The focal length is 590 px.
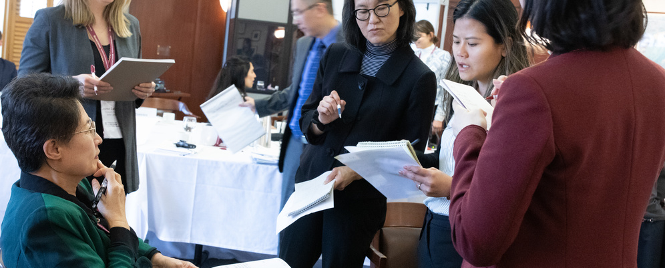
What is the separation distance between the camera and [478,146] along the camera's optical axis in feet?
3.34

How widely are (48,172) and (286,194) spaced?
4.39 ft

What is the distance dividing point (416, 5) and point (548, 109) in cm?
758

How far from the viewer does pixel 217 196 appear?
3143 mm

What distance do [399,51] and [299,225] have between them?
0.68m

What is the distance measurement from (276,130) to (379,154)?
2.74 m

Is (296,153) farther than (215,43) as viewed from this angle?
No

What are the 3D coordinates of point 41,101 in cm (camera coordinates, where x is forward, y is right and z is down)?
(133, -67, -8)

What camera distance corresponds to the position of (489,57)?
172 cm

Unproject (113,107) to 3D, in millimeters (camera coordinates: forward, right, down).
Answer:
(2307, -876, -107)

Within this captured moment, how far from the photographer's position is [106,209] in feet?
4.60

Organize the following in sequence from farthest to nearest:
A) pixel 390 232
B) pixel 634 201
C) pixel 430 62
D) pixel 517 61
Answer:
pixel 430 62, pixel 390 232, pixel 517 61, pixel 634 201

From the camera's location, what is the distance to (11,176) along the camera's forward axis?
3.05 metres

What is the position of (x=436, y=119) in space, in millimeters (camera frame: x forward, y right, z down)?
(5022, 881, -120)

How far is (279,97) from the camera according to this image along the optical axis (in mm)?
3037

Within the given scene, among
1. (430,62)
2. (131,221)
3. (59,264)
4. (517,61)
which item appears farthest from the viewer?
(430,62)

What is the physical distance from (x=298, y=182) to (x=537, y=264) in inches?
49.3

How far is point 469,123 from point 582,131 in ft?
0.87

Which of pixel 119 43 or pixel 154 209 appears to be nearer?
pixel 119 43

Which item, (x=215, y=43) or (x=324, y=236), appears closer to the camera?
(x=324, y=236)

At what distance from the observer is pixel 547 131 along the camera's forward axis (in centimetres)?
84

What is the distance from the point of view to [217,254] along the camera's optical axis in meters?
3.66

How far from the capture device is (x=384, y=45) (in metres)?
1.98
